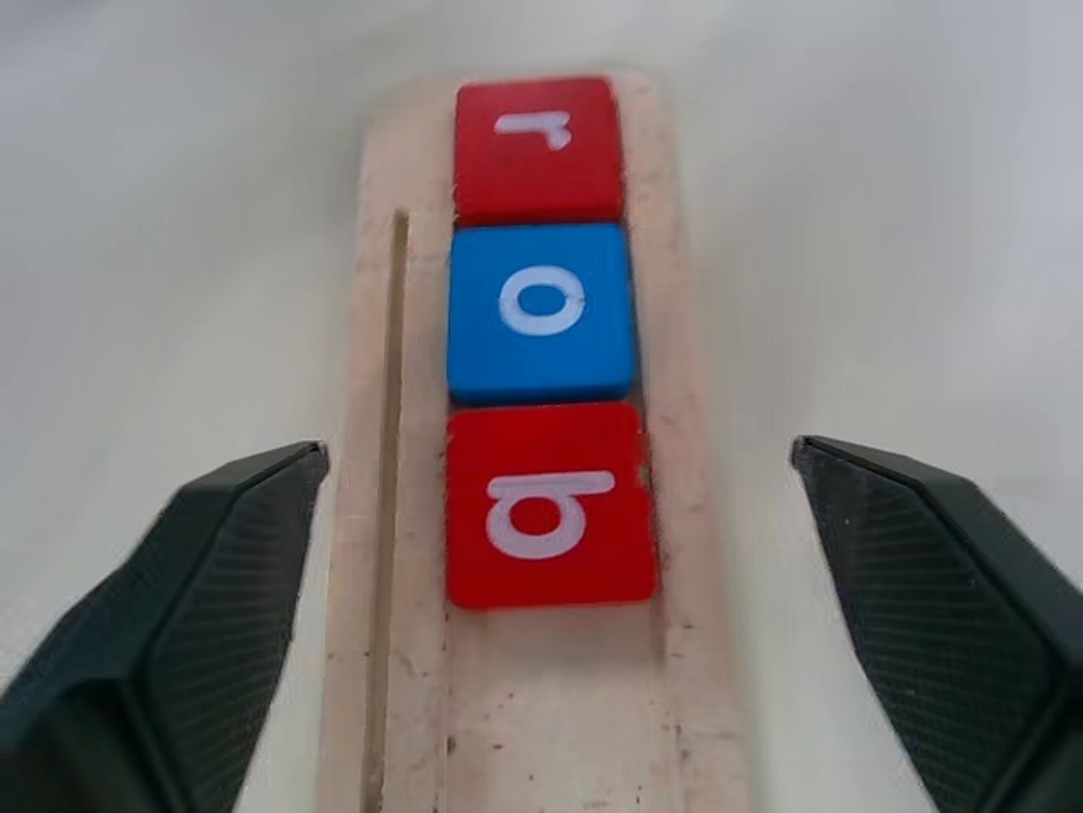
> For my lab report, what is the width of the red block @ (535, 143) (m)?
The red block @ (535, 143) is roughly 0.031 m across.
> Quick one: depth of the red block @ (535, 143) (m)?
The distance between the camera and the red block @ (535, 143) comes out to 0.124 m.
